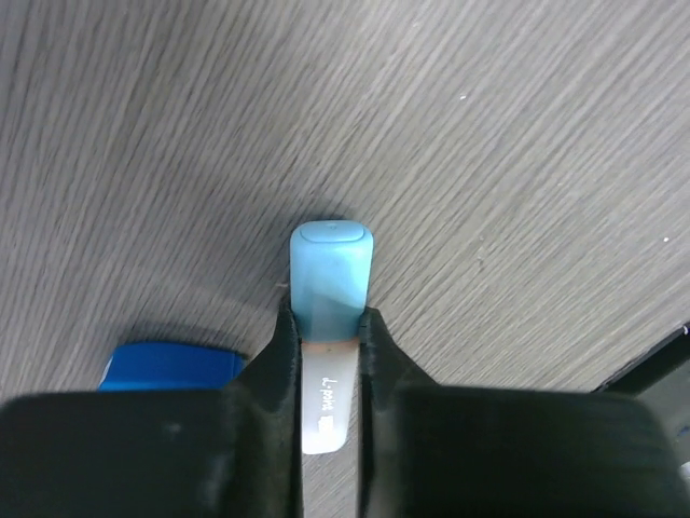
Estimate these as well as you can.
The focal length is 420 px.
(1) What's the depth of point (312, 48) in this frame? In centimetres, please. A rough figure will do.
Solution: 10
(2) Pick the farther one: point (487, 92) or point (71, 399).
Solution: point (487, 92)
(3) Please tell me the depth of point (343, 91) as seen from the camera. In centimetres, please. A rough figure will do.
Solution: 11
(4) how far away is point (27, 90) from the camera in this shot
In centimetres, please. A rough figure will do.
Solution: 10
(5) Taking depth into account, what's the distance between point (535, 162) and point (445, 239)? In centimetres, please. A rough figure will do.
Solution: 4
